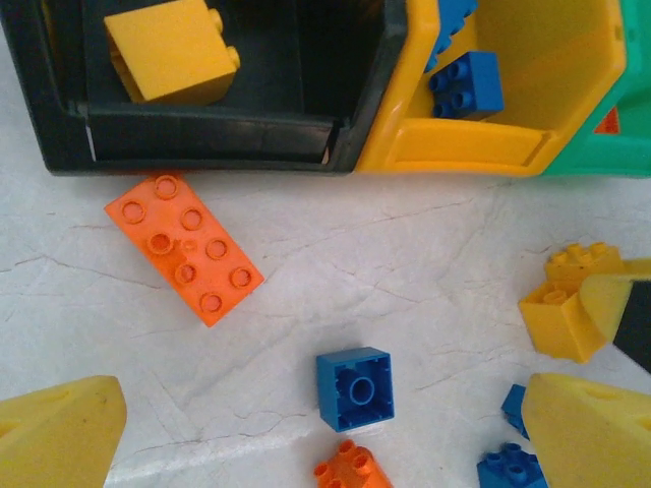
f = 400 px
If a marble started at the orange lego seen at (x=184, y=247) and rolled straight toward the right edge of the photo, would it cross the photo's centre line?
Yes.
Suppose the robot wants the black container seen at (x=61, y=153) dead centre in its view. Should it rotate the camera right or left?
Left.
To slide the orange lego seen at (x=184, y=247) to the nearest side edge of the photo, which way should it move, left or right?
Left.
